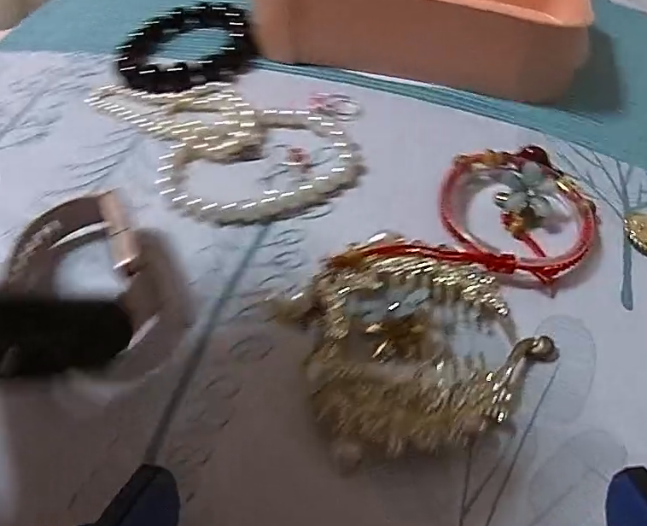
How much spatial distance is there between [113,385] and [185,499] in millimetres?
45

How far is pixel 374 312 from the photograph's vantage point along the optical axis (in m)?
0.16

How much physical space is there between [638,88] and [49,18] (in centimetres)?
43.3

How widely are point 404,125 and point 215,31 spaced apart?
0.15 m

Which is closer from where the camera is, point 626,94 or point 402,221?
point 402,221

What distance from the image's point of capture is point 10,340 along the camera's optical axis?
3.22 inches

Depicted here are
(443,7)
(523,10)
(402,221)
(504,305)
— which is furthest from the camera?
(523,10)

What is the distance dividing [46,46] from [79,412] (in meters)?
0.29

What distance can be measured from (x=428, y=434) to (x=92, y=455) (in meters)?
0.10

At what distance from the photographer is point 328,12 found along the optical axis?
234 mm

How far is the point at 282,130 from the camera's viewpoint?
8.92 inches

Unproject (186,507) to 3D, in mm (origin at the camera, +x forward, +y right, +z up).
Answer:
(130, -40, -66)

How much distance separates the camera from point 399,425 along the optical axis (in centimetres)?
13.5

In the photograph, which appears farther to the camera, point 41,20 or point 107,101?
point 41,20

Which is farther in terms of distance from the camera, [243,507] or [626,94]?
[626,94]

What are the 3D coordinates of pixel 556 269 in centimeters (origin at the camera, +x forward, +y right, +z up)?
(16.8, 8.0, -0.1)

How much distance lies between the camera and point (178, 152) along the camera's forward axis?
0.720 feet

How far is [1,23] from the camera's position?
1308 mm

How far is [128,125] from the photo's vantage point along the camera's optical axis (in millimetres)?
240

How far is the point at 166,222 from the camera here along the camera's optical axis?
0.20 meters

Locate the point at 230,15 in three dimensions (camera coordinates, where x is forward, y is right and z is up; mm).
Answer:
(285, -59, 148)

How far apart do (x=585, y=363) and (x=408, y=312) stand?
60 millimetres

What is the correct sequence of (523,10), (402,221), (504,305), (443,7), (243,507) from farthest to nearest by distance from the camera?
1. (523,10)
2. (443,7)
3. (402,221)
4. (504,305)
5. (243,507)
